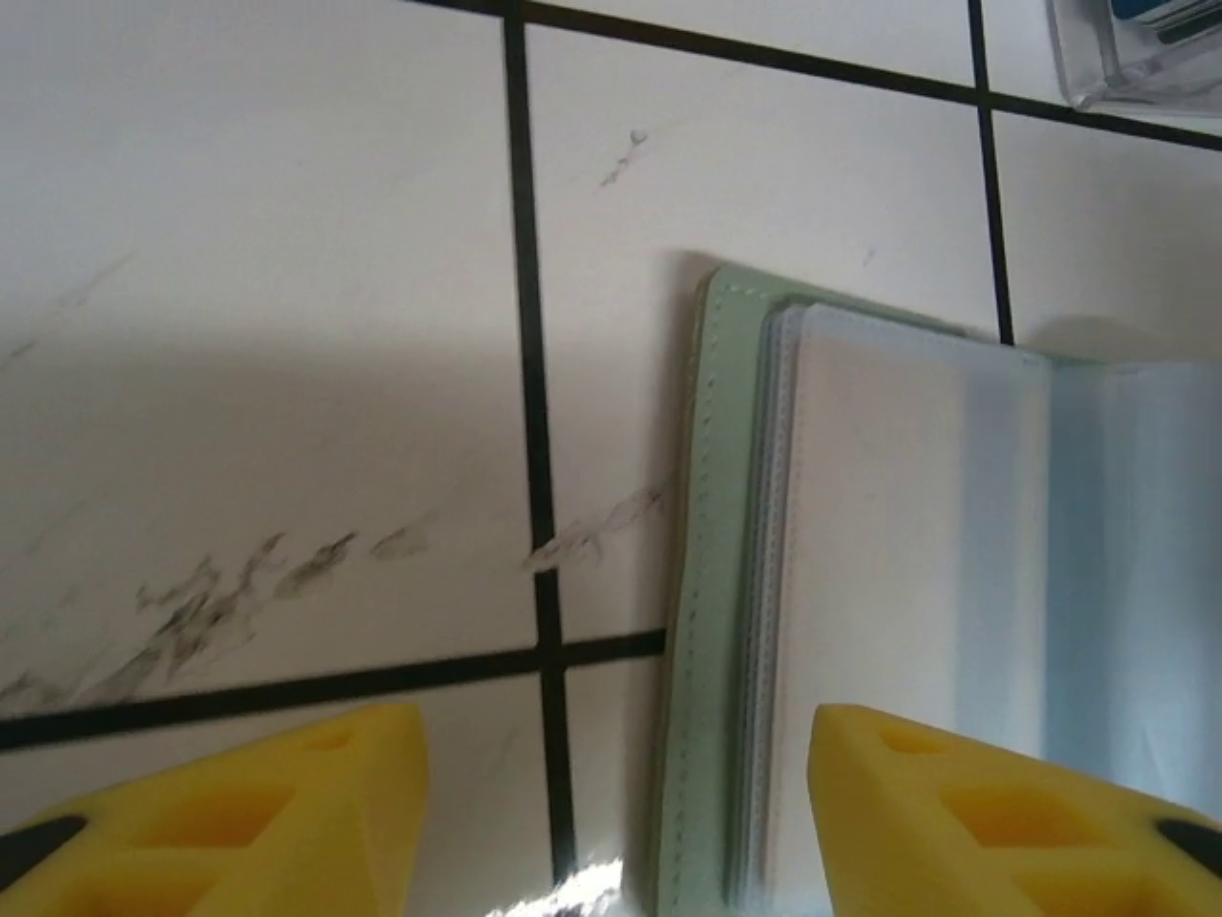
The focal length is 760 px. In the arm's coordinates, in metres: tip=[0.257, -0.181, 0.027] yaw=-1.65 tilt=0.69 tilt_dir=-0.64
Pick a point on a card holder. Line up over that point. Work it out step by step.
Card holder: pixel (915, 575)
Going straight down, the gripper lands at: (564, 706)
Gap right in the image ≈ 0.066 m
Gap up in the image ≈ 0.018 m
Image right, in the arm's axes = (cos(yaw), sin(yaw)) = (cos(-1.65), sin(-1.65)) = (-0.079, -0.997)
Image up, in the arm's axes = (-sin(yaw), cos(yaw)) = (0.997, -0.079)
Move = gap right × image right + gap up × image up = 0.066 × (-0.079, -0.997) + 0.018 × (0.997, -0.079) = (0.013, -0.067) m
New position = tip + move = (0.257, -0.181) + (0.013, -0.067) = (0.270, -0.248) m
Distance to move = √(0.013² + (-0.067)²) = 0.068 m
Lined up before the move (within 0.02 m)? 0.068 ≥ 0.02, so no
